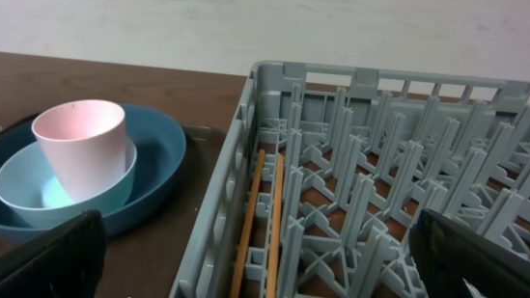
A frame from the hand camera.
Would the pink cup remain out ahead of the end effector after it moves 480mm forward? no
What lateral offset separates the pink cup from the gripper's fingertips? left by 174mm
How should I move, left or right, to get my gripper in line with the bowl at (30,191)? left
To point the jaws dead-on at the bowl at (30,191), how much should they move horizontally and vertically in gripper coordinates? left by 211mm, down by 108mm
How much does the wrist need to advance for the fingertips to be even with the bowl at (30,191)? 165mm
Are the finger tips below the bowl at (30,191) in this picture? yes
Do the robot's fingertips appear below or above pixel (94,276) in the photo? above
